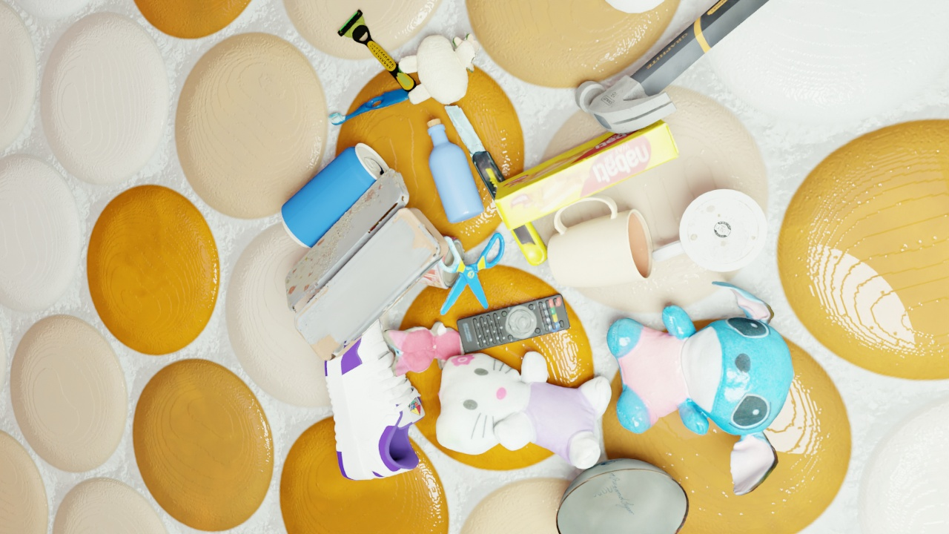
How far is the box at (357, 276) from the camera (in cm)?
83.1
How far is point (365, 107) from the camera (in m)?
0.902
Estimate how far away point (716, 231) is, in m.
0.693
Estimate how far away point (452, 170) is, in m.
0.835
